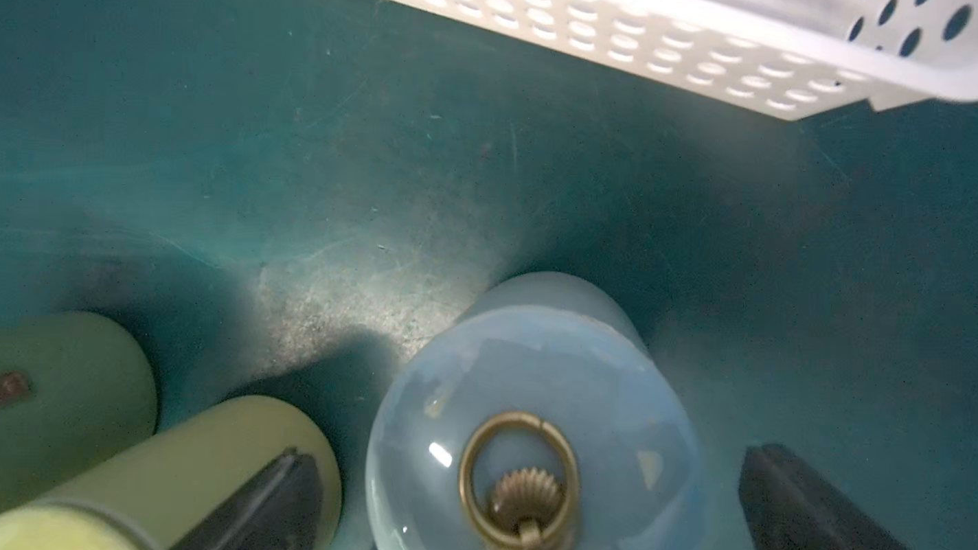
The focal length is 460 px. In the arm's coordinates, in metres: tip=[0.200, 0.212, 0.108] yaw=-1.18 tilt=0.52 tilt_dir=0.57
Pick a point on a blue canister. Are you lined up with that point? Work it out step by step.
Blue canister: pixel (526, 373)
Spot straight below the gripper: (526, 482)
Error right in the picture ≈ -0.001 m
Error up in the picture ≈ 0.020 m
Picture right, in the arm's axes = (cos(yaw), sin(yaw)) = (cos(-1.18), sin(-1.18)) = (0.381, -0.925)
Picture up, in the arm's axes = (-sin(yaw), cos(yaw)) = (0.925, 0.381)
Move = error right * picture right + error up * picture up = -0.001 * (0.381, -0.925) + 0.020 * (0.925, 0.381) = (0.018, 0.009) m
Goal = tip + move = (0.200, 0.212) + (0.018, 0.009) = (0.218, 0.221) m
Length of the move = sqrt(0.018^2 + 0.009^2) = 0.02012 m
Lined up (within 0.02 m)? 0.02012 >= 0.02, so no
